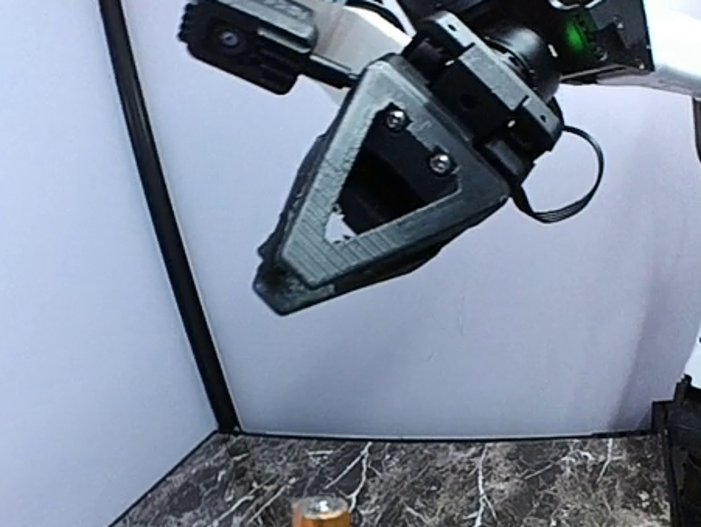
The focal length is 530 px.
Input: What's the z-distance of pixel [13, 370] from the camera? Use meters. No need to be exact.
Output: ~0.60m
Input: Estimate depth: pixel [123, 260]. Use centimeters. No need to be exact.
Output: ~81cm
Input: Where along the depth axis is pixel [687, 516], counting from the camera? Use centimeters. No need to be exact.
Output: ~42cm
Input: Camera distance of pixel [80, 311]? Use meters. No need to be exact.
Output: ~0.72m
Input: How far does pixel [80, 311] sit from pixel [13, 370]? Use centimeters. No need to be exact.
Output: ~15cm
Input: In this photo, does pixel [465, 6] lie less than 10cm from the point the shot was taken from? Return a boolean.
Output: False
